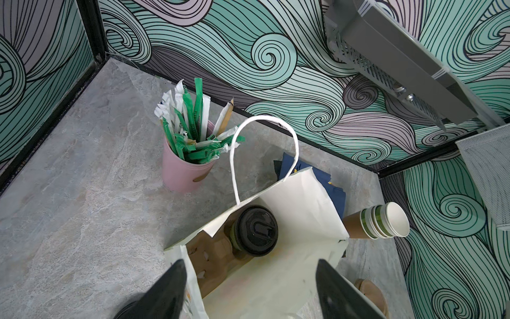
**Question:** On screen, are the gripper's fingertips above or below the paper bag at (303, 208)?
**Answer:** Below

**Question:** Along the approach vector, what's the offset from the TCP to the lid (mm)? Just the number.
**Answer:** 193

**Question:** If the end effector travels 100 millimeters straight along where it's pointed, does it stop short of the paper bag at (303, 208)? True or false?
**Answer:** True

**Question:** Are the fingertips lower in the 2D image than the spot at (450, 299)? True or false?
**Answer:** False

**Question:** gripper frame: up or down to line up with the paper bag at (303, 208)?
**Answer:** down

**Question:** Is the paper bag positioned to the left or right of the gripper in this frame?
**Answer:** right

